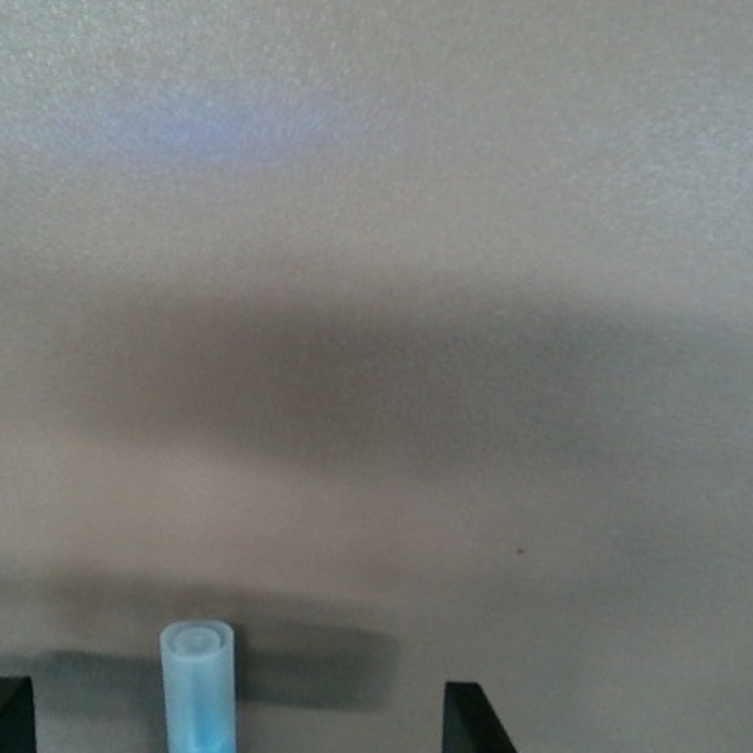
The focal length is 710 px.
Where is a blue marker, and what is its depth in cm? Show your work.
Pixel: (193, 645)
Opposite edges: (168, 751), (234, 749)
Span in the image = √((234 − 168)² + (751 − 749)²) = 66 px
Real span ≈ 1.5 cm
Depth = focal length × real span / span in the image = 710 × 1.5 / 66 = 16.1 cm
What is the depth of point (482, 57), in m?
0.122
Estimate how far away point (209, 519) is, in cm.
14.8
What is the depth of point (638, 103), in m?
0.126
